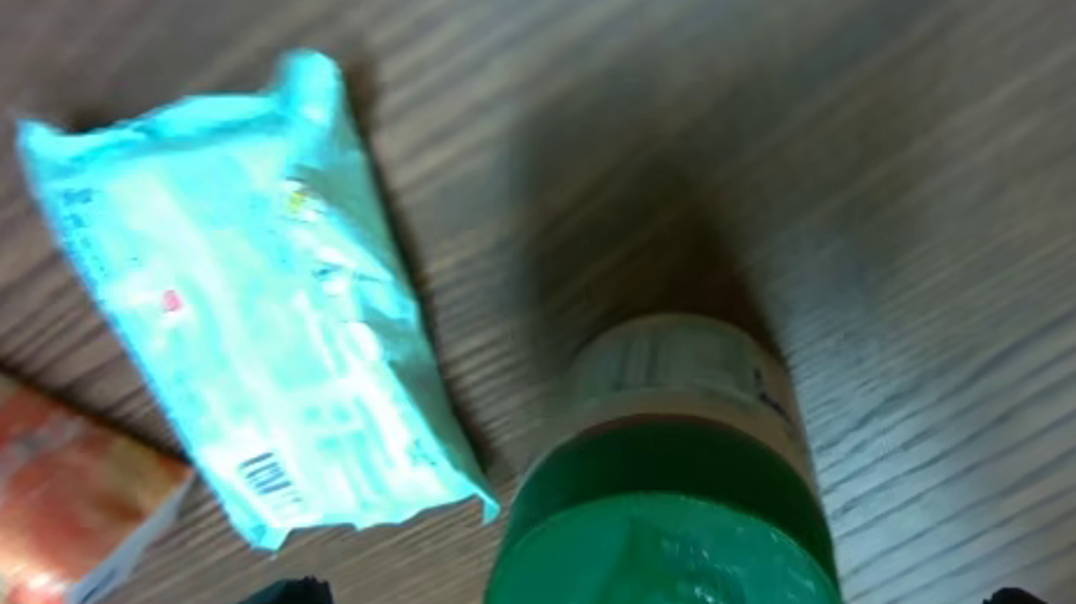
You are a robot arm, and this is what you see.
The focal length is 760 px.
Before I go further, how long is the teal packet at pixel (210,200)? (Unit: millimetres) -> 112mm.
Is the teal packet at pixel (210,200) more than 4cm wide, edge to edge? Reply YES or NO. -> YES.
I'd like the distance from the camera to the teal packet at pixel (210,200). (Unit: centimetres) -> 16.4cm.
